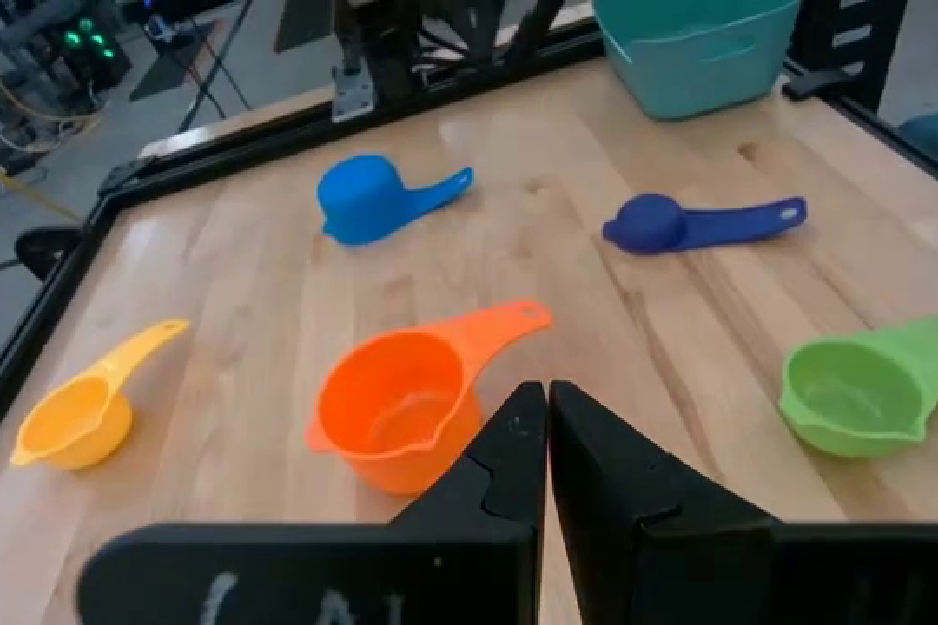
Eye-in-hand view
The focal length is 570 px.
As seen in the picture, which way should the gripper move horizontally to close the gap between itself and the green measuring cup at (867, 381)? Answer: right
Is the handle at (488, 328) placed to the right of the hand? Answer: No
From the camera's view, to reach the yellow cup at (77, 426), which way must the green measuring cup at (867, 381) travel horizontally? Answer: left
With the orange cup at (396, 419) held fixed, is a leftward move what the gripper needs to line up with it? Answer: Yes
